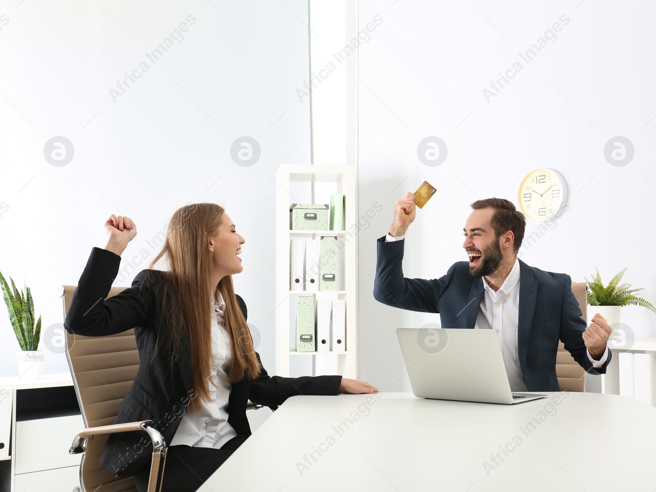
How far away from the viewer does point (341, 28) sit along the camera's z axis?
3927 mm

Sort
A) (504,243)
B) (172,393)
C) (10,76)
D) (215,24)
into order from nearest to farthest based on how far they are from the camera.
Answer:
(172,393) < (504,243) < (10,76) < (215,24)

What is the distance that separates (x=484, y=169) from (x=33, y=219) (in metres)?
2.69

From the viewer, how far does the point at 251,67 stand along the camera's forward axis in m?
4.11

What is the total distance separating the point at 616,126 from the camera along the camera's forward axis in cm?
242

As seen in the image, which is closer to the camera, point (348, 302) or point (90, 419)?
point (90, 419)

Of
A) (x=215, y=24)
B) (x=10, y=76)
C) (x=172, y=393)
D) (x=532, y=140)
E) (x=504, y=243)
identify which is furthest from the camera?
(x=215, y=24)

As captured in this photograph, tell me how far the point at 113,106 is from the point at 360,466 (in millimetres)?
3385

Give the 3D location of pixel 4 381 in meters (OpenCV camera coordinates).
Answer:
(-1.64, 0.69, 2.77)

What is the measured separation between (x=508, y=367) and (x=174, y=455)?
1.18 meters

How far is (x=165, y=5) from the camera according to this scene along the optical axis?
151 inches

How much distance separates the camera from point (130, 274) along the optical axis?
356 centimetres

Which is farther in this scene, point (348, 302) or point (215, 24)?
point (215, 24)

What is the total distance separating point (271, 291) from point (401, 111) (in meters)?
1.61

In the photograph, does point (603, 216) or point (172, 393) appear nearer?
point (172, 393)

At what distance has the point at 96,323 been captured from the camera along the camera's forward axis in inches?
58.8

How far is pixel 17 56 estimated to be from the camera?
335 centimetres

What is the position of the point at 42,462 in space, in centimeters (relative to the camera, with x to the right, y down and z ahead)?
(-136, 104, 261)

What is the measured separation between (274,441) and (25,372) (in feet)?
7.63

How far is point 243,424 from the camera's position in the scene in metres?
1.77

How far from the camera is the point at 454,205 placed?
3220 mm

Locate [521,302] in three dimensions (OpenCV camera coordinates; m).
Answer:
(0.71, 0.21, 1.97)

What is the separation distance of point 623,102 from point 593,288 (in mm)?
847
